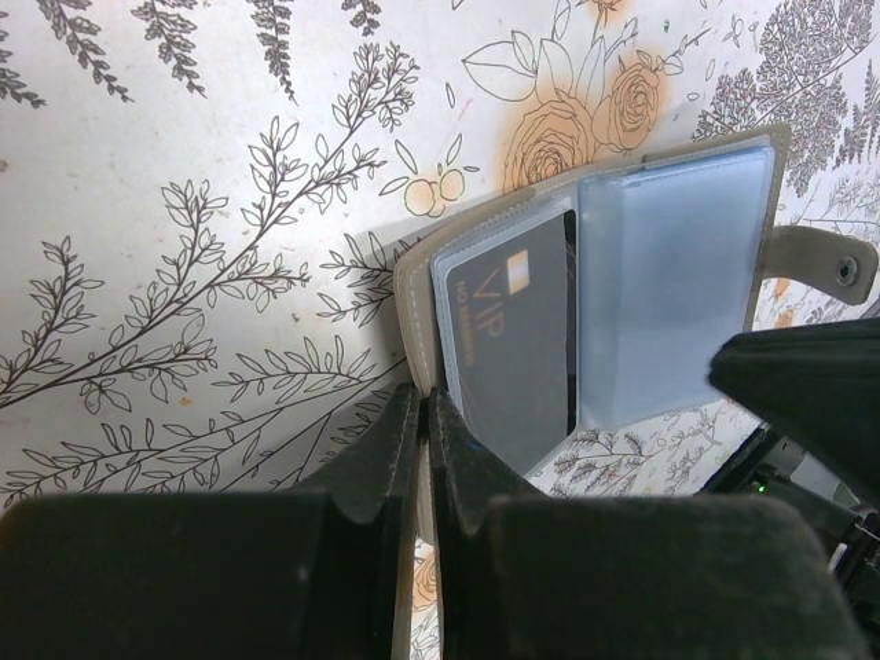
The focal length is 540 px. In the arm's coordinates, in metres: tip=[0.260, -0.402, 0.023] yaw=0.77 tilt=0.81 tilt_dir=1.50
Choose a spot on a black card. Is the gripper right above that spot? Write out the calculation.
Black card: pixel (512, 294)
Where the gripper would land: (423, 400)
Error right in the picture ≈ 0.027 m
Error up in the picture ≈ 0.027 m
Picture right, in the arm's axes = (cos(yaw), sin(yaw)) = (cos(0.77), sin(0.77)) = (0.718, 0.696)
Picture up, in the arm's axes = (-sin(yaw), cos(yaw)) = (-0.696, 0.718)
Move = error right × picture right + error up × picture up = 0.027 × (0.718, 0.696) + 0.027 × (-0.696, 0.718) = (0.001, 0.038) m
Target = tip + move = (0.260, -0.402) + (0.001, 0.038) = (0.261, -0.364) m
Distance to move = √(0.001² + 0.038²) = 0.038 m
Lined up (within 0.02 m)? 0.038 ≥ 0.02, so no
